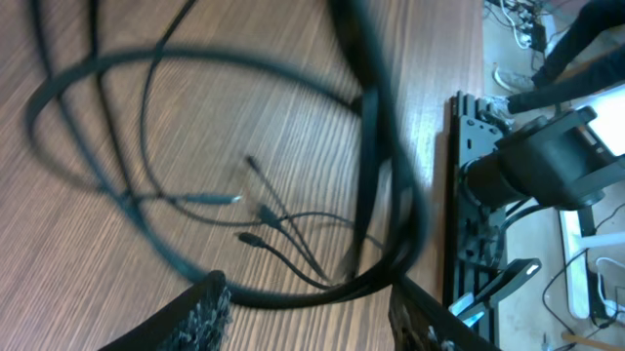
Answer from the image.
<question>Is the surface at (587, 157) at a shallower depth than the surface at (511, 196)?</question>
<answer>yes</answer>
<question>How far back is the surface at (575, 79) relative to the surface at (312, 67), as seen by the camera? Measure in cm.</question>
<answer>approx. 100.4 cm</answer>
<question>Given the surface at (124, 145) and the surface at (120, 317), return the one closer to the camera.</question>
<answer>the surface at (120, 317)</answer>
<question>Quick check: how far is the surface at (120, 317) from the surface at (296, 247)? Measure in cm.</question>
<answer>approx. 17.2 cm</answer>
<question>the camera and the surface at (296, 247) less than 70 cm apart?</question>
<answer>yes</answer>
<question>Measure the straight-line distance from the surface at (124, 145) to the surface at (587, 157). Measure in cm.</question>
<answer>approx. 43.7 cm</answer>
